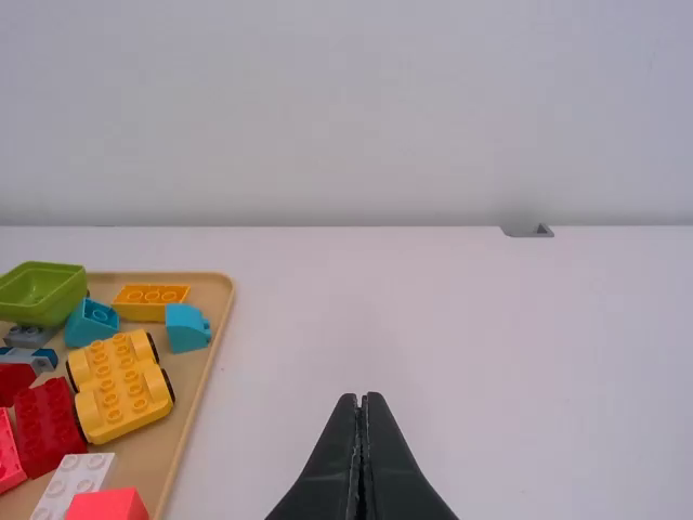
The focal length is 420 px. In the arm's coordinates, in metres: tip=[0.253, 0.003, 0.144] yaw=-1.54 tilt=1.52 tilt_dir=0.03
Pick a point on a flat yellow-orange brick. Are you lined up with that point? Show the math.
Flat yellow-orange brick: pixel (152, 300)
Going straight down, the gripper lands: below the image
Gap right in the image ≈ -0.189 m
Gap up in the image ≈ 0.257 m
Image right, in the arm's axes = (cos(yaw), sin(yaw)) = (cos(-1.54), sin(-1.54)) = (0.031, -1.000)
Image up, in the arm's axes = (-sin(yaw), cos(yaw)) = (1.000, 0.031)
Move = gap right × image right + gap up × image up = -0.189 × (0.031, -1.000) + 0.257 × (1.000, 0.031) = (0.251, 0.197) m
Goal = tip + move = (0.253, 0.003) + (0.251, 0.197) = (0.504, 0.200) m
Distance to move = √(0.251² + 0.197²) = 0.319 m
Lined up (within 0.02 m)? 0.319 ≥ 0.02, so no
